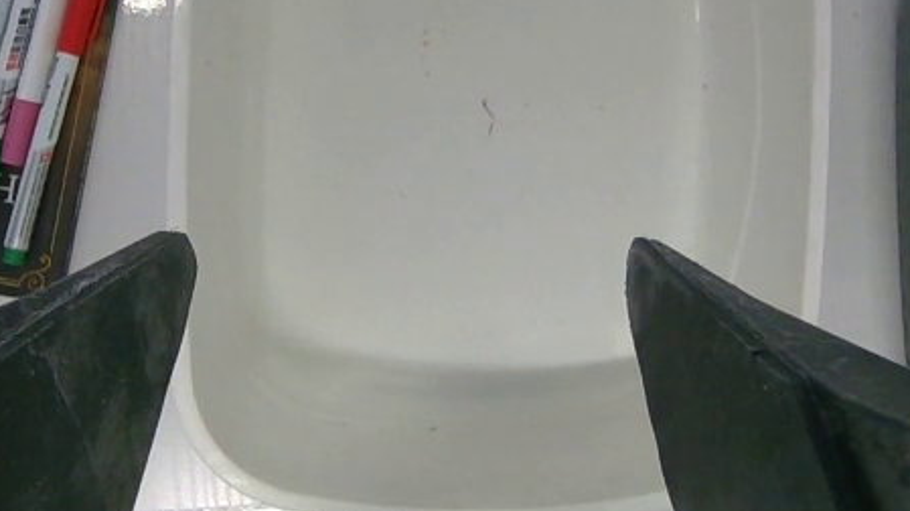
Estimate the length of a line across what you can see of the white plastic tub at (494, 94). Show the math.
Physical span ≈ 27.6 cm
Opposite edges: (177, 87), (825, 103)
Span in pixels = √((825 − 177)² + (103 − 87)²) = 648 px
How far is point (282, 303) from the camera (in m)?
0.39
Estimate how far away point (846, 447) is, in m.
0.07
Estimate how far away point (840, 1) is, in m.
0.43
